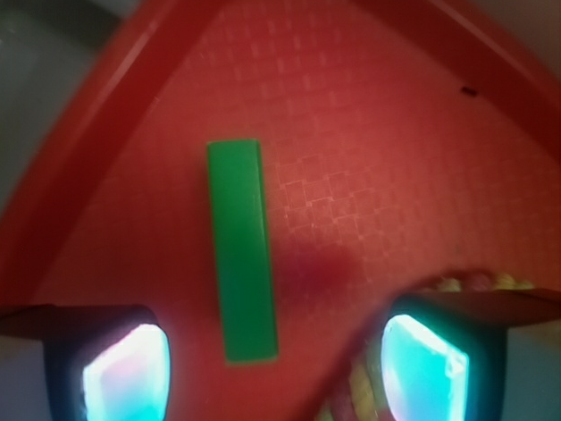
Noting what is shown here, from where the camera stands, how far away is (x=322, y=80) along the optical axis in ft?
0.36

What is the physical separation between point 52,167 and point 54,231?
0.02 m

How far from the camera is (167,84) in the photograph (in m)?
0.10

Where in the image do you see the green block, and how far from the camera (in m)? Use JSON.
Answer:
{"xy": [241, 250], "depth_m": 0.078}

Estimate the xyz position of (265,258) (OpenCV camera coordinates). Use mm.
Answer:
(-4, 13, 78)

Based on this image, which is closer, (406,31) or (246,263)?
(246,263)

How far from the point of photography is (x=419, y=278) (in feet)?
0.37

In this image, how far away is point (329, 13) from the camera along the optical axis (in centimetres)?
11.0

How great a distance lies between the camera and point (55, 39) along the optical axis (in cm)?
10.3

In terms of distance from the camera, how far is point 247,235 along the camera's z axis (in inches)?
3.07

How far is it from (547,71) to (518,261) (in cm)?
7.4

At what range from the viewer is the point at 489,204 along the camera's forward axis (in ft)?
0.38

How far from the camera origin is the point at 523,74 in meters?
0.10

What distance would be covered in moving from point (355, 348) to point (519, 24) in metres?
0.15

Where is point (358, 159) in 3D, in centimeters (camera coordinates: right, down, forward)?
(2.9, -1.9, 11.0)

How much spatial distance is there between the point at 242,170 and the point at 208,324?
6.0cm

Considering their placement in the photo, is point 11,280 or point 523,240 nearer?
point 11,280

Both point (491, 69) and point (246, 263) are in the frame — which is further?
point (491, 69)
